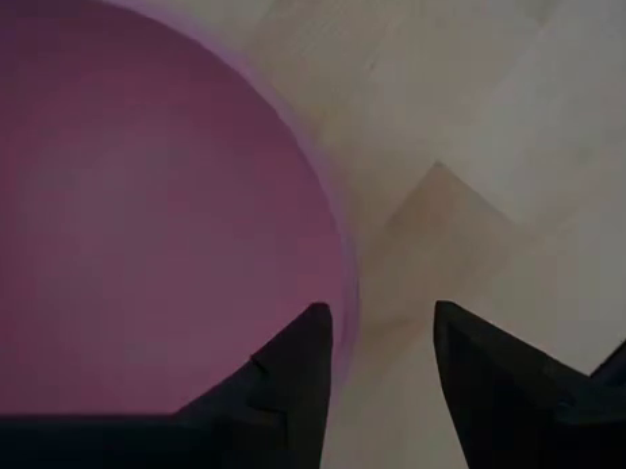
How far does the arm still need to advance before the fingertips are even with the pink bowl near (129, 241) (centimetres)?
7.5

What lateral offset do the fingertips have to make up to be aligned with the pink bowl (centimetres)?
10.0 left

